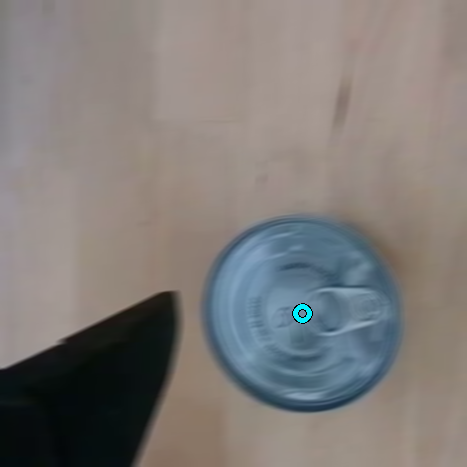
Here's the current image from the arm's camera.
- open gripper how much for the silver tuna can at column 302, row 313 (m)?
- Roughly 0.081m.
